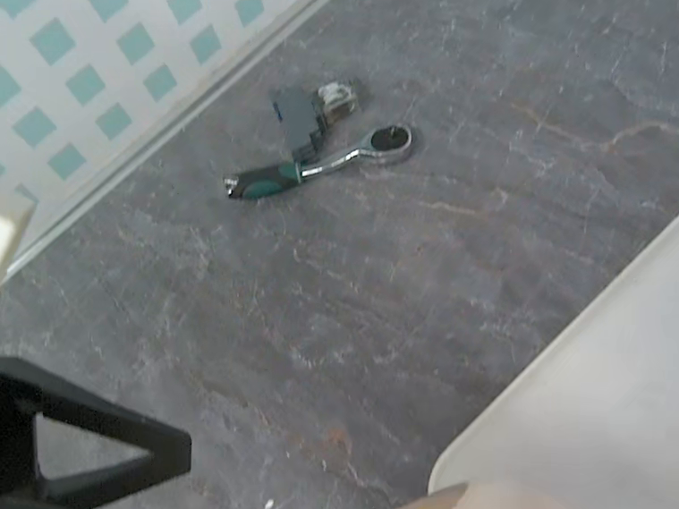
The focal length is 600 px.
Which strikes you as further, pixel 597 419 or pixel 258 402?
pixel 258 402

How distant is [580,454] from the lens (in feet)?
1.149

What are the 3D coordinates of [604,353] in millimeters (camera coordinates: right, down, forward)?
(159, 56, 373)

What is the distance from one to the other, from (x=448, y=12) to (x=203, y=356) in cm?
34.6

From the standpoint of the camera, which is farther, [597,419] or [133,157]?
[133,157]

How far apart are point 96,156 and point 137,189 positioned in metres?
0.108

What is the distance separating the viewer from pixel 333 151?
1.596ft

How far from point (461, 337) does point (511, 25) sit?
26.3 cm

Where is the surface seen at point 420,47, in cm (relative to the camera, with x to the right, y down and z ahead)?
(6.8, -16.5, 52.7)

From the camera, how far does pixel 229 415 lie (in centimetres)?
41.0

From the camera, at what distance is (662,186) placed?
419 millimetres

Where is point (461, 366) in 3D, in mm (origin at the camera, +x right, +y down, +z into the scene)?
(77, 67, 391)

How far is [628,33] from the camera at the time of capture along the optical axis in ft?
1.587

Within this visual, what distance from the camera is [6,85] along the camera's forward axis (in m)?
0.506

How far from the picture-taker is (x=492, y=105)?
0.482 metres

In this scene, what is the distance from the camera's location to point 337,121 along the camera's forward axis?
0.499 m

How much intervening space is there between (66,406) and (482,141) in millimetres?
352

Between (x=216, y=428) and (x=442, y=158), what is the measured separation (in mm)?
251

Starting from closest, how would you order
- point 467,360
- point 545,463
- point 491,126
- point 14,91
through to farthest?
point 545,463 < point 467,360 < point 491,126 < point 14,91

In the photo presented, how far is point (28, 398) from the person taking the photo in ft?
0.713

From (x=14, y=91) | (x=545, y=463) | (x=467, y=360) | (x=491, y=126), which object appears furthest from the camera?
(x=14, y=91)

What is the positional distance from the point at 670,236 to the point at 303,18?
365mm
